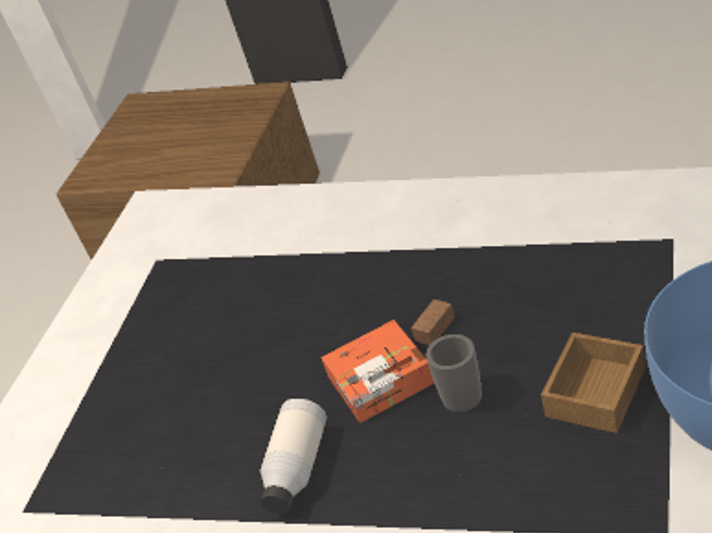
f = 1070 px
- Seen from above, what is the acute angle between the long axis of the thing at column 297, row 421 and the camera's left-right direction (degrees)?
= 78
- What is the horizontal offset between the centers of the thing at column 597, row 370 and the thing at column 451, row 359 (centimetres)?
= 14.3
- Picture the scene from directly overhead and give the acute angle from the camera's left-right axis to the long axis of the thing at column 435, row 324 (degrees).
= 55
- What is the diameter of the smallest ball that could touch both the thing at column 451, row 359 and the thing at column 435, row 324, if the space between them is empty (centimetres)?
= 6.5
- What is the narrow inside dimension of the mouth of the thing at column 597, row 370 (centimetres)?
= 6.7
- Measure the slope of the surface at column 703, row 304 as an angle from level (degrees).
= 79
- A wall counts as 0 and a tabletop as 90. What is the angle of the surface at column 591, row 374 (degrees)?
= 90
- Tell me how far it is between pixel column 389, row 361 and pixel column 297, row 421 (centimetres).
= 12.8
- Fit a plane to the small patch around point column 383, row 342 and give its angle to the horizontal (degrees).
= 0
